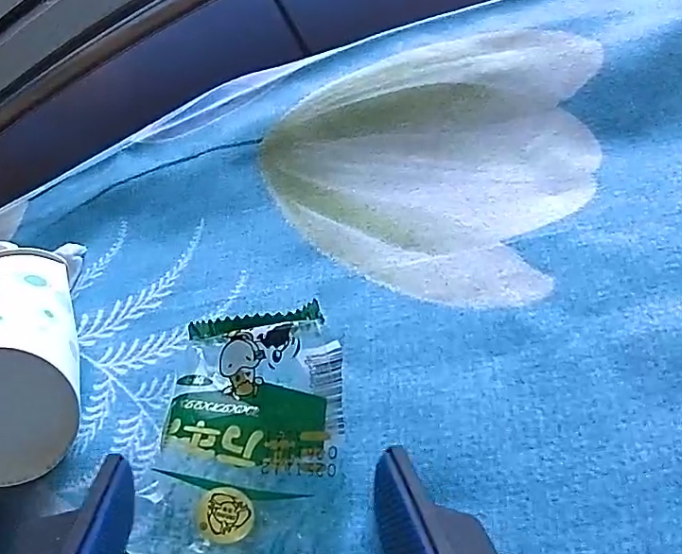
Operator: Range to the surface at [382, 127]? Measure in inches. Number only.
Robot: 8.2
Operator: Range to the surface at [298, 266]? Measure in inches. Number only.
Robot: 7.3
Operator: Range to the surface at [2, 164]? Measure in inches. Number only.
Robot: 21.0
Operator: Range to the surface at [121, 389]? Measure in inches. Number only.
Robot: 7.1
Operator: Range to the surface at [148, 184]? Measure in inches. Number only.
Robot: 9.9
Operator: Range to the surface at [677, 211]? Measure in inches. Number only.
Robot: 5.5
Operator: Looking at this photo, what's the depth of the surface at [399, 547]? Measure in inches. Number only.
Robot: 3.9
